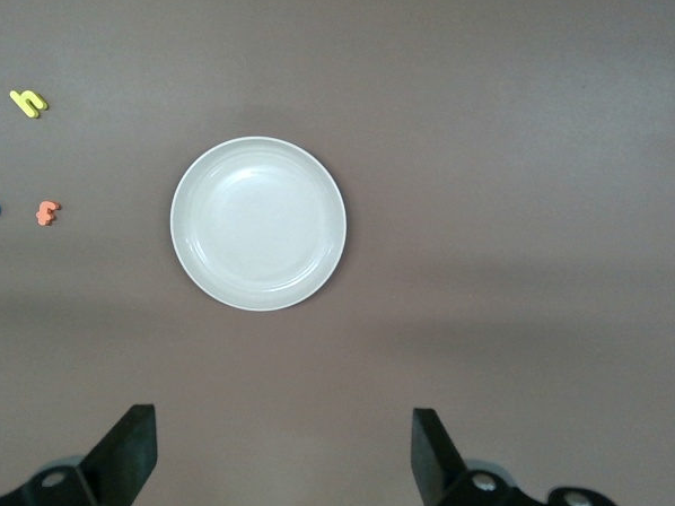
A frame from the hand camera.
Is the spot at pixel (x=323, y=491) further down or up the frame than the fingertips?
In the frame, the spot at pixel (x=323, y=491) appears further down.
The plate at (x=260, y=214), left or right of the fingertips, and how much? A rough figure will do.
My estimate is 5 cm to the left.
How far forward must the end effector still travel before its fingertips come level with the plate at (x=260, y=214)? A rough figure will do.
About 36 cm, forward only.
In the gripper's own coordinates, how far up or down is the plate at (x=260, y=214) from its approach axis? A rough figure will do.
Target offset 7 cm up.
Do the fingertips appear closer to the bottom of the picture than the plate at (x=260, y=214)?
Yes.
